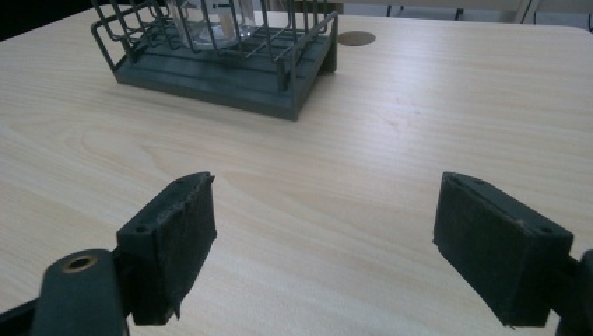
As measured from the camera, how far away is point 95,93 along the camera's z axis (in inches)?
13.08

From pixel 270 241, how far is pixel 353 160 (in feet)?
0.280

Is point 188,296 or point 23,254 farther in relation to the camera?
point 23,254

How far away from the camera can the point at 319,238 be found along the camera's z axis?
17.6cm

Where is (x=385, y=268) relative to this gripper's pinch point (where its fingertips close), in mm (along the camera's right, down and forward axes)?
(38, 46, 47)

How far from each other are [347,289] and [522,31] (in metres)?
0.389

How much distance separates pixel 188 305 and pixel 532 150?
24.3cm

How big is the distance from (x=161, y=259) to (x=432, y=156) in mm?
199

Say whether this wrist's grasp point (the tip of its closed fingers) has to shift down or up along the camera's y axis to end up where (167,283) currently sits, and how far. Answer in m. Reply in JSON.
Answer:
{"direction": "down", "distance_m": 0.019}

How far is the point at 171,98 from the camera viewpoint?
1.014 feet

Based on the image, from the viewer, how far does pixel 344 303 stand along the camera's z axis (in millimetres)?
148

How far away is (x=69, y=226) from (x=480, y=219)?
0.760ft

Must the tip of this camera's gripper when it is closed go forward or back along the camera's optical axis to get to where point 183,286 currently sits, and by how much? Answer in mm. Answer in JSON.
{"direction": "back", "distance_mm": 36}

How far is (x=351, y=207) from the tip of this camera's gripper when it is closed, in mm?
84

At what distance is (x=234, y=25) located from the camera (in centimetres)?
25.3

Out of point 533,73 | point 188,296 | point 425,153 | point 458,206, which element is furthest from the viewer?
point 533,73

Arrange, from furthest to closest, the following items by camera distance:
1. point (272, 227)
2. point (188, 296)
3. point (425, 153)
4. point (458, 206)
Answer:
point (425, 153), point (272, 227), point (188, 296), point (458, 206)

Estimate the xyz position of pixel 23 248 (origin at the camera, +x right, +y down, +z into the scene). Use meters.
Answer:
(-0.170, 0.050, 0.188)

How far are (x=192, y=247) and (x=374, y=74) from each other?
277 millimetres

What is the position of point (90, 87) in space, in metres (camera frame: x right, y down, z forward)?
(-0.234, -0.091, 0.343)

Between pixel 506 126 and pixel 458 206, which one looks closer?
pixel 458 206

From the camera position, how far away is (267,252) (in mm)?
172

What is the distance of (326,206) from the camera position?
0.192m

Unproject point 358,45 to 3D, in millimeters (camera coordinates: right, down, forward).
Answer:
(75, -147, 365)

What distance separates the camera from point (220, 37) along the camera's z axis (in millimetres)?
258

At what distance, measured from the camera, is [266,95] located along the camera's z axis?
265 millimetres
